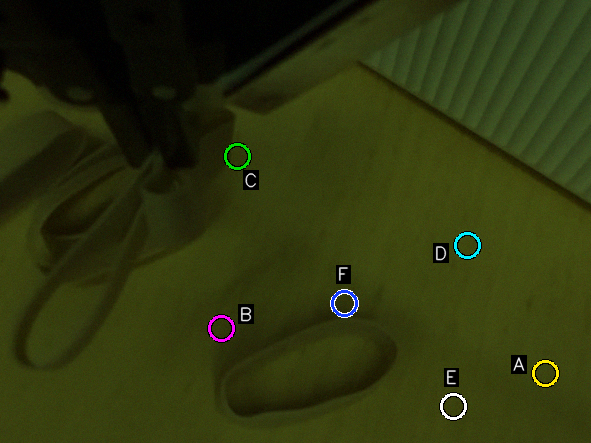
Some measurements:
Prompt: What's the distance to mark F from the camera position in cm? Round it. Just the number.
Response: 22

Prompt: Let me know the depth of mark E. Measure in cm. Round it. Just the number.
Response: 21

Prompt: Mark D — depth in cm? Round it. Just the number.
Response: 24

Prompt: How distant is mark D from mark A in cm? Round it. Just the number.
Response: 5

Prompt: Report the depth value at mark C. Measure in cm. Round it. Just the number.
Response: 24

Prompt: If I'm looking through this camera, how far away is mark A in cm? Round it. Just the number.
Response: 22

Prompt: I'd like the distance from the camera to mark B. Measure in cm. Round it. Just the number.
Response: 21

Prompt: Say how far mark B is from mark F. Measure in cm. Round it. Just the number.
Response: 4

